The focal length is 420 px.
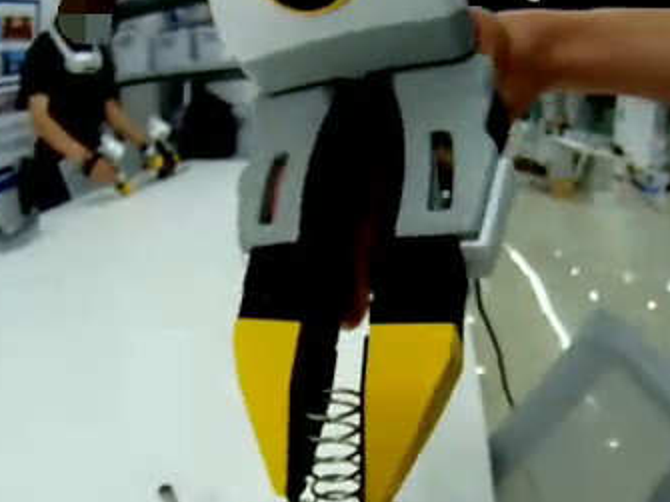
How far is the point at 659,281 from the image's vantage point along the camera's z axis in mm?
2952

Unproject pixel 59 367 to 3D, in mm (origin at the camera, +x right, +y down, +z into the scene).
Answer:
(-336, 131, 423)

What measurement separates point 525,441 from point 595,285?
9.974 feet

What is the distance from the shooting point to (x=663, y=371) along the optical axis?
0.734 feet

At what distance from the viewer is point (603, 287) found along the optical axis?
9.042 ft

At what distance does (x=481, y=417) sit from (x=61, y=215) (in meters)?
1.213

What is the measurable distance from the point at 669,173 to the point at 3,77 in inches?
298.37

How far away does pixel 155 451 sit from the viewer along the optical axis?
322 millimetres

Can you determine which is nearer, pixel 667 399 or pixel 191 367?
pixel 667 399

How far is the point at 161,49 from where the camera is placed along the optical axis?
90.52 inches

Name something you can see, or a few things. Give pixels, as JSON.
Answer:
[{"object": "spring", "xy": [339, 477]}]

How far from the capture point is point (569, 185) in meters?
4.890

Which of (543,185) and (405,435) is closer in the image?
(405,435)

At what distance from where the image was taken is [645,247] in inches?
142.57

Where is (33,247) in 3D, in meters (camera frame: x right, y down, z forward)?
(-0.709, -0.032, 0.820)

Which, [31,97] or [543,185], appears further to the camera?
[543,185]

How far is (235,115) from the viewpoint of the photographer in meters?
2.267

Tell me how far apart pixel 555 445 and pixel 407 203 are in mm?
302
